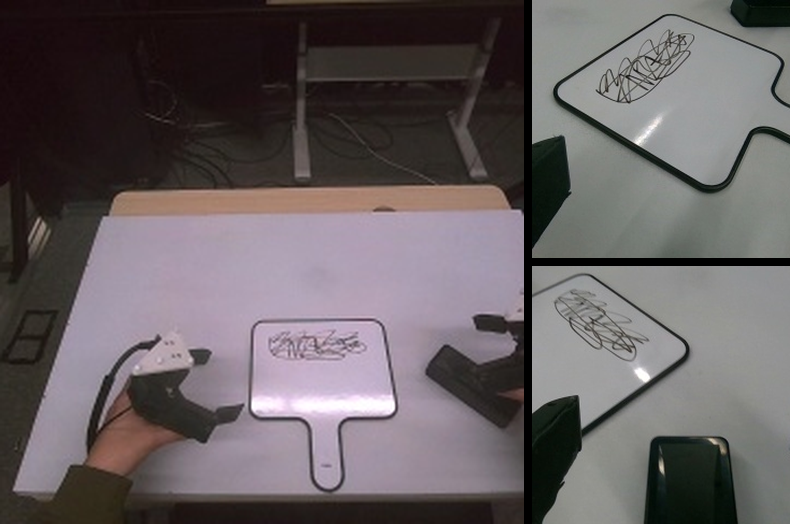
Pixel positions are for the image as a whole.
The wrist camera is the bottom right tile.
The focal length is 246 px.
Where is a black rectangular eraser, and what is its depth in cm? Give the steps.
Pixel: (689, 479)
Opposite edges: (647, 480), (731, 480)
Apparent size = 731 - 647 = 84 px
Actual size ~ 4.6 cm
Depth = focal length * actual size / apparent size = 246 * 4.6 / 84 = 13.5 cm
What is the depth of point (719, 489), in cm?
13.1
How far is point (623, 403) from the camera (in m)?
0.197
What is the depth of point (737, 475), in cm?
16.1
